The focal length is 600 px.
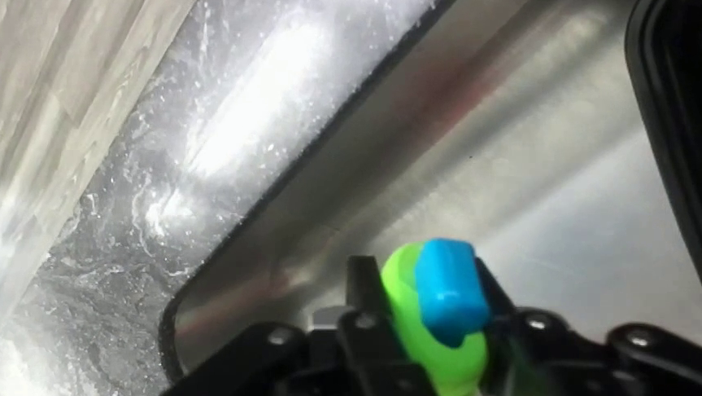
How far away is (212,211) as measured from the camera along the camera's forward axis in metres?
0.28

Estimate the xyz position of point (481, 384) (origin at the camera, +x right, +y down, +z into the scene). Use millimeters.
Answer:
(31, 45, 144)

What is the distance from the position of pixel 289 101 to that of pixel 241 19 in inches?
1.57

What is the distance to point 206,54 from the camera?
10.15 inches

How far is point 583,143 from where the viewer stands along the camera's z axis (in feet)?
1.05

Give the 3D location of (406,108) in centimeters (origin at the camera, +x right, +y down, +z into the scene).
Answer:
(2.7, -4.3, 29.7)

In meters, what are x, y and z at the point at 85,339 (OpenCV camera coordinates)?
(-0.168, 0.089, 0.364)

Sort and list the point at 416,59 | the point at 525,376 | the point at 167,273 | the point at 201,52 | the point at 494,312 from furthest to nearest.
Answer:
the point at 167,273
the point at 201,52
the point at 416,59
the point at 494,312
the point at 525,376

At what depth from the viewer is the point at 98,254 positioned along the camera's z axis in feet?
1.10

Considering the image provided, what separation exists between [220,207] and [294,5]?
3.83 inches

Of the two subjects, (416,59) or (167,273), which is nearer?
(416,59)

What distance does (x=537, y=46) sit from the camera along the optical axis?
0.975 feet

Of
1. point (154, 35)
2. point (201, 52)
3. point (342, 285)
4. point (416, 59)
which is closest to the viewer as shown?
point (416, 59)

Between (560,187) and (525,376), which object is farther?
(560,187)

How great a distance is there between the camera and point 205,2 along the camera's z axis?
0.25 m

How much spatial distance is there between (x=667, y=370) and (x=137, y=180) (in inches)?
10.08

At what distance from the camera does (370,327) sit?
0.12 meters

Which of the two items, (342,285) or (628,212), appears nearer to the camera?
(628,212)

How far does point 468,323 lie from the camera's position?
140 mm

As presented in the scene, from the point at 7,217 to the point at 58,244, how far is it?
5.767ft

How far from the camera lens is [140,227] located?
1.011ft

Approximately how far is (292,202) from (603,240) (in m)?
0.17

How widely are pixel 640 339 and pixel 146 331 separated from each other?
271mm
